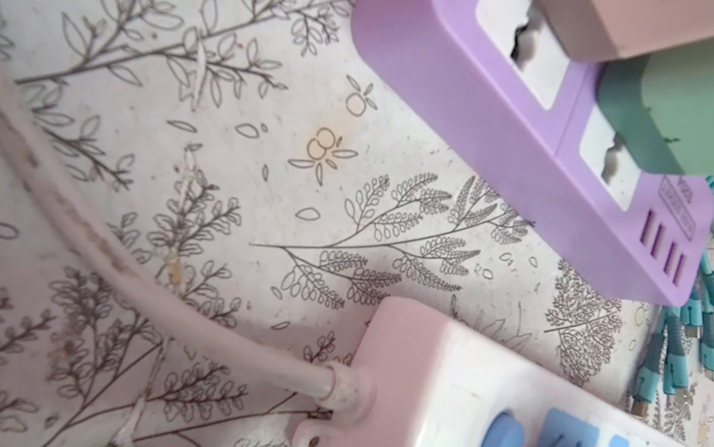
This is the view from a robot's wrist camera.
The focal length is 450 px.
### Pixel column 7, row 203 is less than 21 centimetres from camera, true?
yes

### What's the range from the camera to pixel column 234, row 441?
11.0 centimetres

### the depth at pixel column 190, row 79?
10.2 centimetres

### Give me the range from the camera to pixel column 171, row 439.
10.2 centimetres

